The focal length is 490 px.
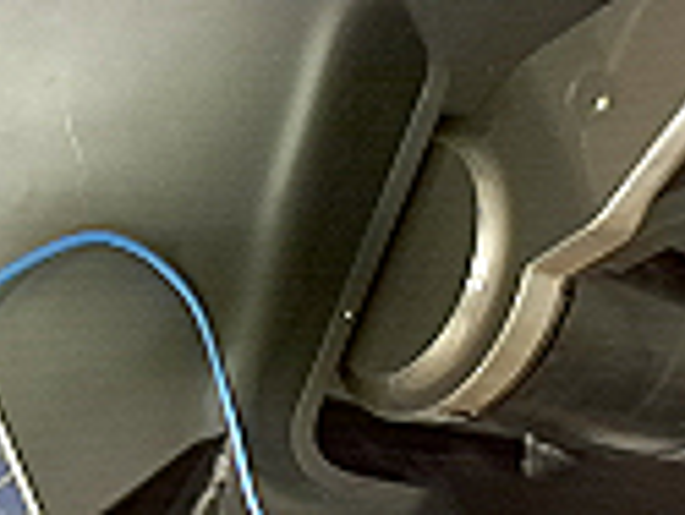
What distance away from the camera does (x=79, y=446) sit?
190 mm

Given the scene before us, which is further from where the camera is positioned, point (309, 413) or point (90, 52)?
point (309, 413)

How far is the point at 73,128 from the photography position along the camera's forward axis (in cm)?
17.7

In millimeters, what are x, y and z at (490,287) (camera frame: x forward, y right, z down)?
(163, 47, 10)

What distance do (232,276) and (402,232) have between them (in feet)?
0.246

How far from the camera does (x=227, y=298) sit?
0.694 feet

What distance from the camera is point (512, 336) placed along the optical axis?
160 mm

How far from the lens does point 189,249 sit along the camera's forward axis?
20.2 centimetres

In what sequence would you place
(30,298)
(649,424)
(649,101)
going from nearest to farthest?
(649,101)
(30,298)
(649,424)

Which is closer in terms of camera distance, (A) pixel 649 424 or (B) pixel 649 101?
(B) pixel 649 101

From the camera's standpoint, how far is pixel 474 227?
0.170 m

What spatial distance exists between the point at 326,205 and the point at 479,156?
65mm

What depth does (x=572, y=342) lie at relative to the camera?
6.67 inches

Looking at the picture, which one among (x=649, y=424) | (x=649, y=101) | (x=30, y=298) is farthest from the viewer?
(x=649, y=424)

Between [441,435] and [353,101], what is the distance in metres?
0.197

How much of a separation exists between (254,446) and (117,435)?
0.060m

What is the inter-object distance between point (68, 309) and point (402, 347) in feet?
0.425

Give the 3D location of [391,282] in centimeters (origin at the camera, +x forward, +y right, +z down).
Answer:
(20.1, 1.9, 1.0)

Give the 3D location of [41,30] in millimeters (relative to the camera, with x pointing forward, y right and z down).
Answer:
(168, -108, -82)

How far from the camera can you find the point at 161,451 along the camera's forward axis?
0.205 m

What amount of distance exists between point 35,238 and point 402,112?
0.148m

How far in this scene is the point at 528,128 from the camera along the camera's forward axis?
0.171 m
